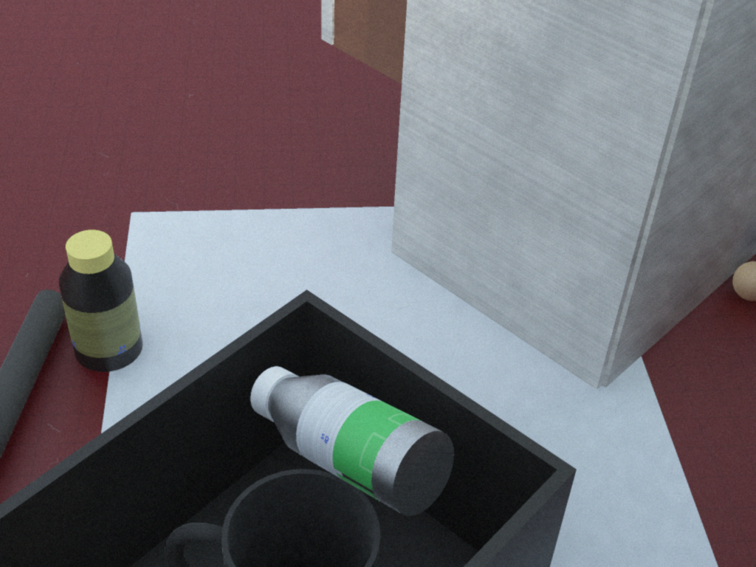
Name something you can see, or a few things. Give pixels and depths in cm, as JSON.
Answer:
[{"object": "bottle", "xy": [100, 303], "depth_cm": 70.9}]

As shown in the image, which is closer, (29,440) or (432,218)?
(29,440)

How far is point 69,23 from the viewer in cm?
111.2

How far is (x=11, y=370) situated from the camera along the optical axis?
2.358 ft

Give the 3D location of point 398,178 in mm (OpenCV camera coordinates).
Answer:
(16, -81, 808)

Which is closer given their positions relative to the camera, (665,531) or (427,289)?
(665,531)

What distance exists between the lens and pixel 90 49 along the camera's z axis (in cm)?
107.6

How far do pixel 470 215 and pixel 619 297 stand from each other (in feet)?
0.426

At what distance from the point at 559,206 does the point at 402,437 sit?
23.7cm

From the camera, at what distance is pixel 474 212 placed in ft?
2.505

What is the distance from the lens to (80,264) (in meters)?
0.697

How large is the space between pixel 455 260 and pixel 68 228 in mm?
323

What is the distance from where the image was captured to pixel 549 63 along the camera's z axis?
2.118ft

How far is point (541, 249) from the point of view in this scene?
731mm

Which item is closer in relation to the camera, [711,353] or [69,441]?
[69,441]

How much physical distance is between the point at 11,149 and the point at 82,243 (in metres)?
0.290

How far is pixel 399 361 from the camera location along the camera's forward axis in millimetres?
609

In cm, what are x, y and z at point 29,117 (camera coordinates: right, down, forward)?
(-32.6, -15.6, 98.4)
